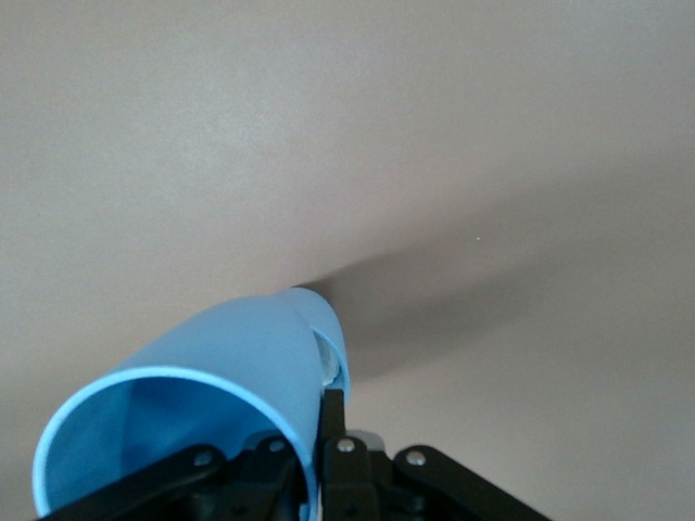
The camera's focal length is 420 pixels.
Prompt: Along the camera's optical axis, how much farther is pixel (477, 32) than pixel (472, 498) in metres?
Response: 0.189m

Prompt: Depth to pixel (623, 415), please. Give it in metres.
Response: 0.348m

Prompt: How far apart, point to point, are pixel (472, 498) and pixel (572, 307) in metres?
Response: 0.276m

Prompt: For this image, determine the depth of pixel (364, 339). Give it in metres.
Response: 0.330m

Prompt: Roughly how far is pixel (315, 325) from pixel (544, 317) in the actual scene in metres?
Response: 0.200m

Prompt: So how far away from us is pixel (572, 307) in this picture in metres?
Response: 0.327m

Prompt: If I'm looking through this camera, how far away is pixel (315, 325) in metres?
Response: 0.225m

